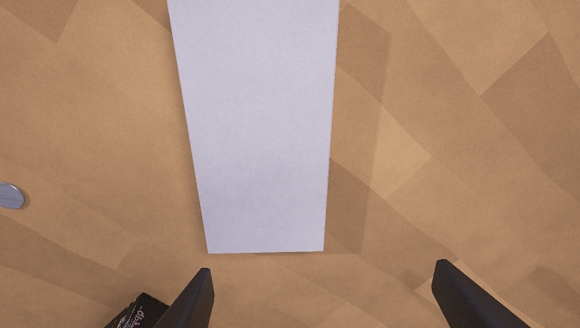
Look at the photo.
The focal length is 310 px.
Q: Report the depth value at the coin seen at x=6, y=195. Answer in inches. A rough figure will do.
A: 7 in
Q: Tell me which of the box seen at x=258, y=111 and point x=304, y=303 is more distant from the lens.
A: point x=304, y=303
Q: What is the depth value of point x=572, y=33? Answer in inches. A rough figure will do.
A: 6 in
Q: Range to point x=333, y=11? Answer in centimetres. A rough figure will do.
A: 13 cm
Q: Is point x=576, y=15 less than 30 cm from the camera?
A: yes
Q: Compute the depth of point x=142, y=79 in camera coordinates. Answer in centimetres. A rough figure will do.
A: 16 cm
